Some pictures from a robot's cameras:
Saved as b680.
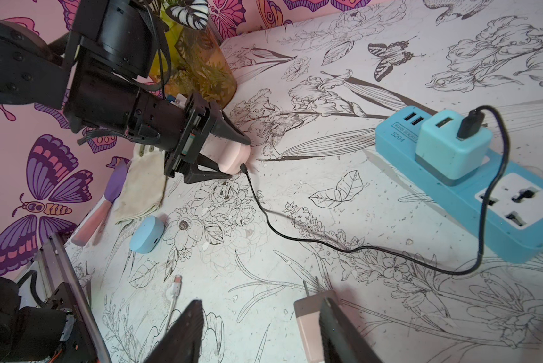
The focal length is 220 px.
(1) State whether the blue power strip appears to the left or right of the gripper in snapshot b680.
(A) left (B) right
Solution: B
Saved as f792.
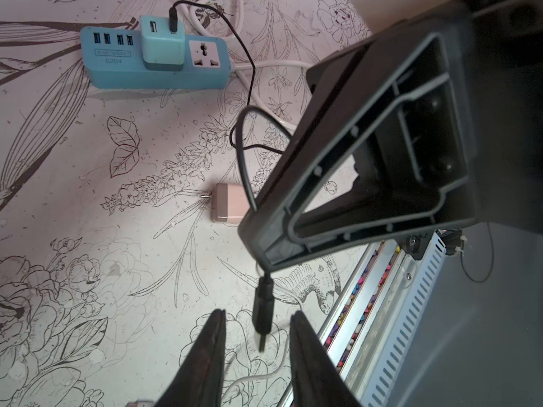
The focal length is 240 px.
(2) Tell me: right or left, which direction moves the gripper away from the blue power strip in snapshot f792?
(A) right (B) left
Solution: A
